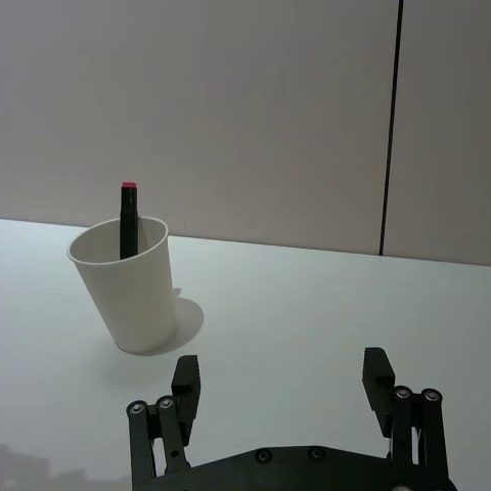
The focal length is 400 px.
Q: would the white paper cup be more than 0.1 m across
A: No.
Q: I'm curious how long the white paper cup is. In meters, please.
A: 0.130
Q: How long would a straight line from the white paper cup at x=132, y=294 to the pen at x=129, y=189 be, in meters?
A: 0.106
